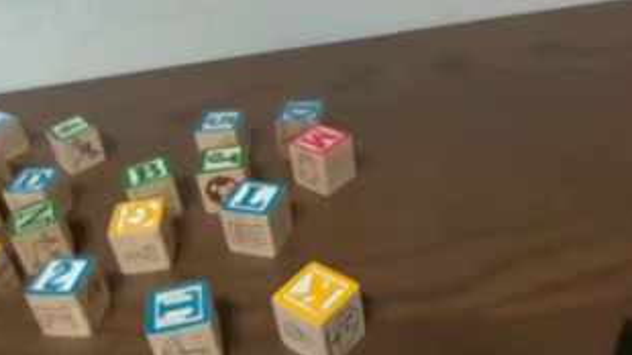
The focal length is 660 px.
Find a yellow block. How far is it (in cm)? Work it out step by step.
Location: (314, 294)
Edge pixels: (294, 312), (341, 273)
Size in pixels = √((341 - 294)² + (312 - 273)²) = 61 px
Real size ≈ 2.9 cm
Distance = focal length × real size / size in pixels = 660 × 2.9 / 61 = 31.4 cm
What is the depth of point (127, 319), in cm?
35.0
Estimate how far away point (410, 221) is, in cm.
37.6
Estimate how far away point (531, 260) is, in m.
0.334
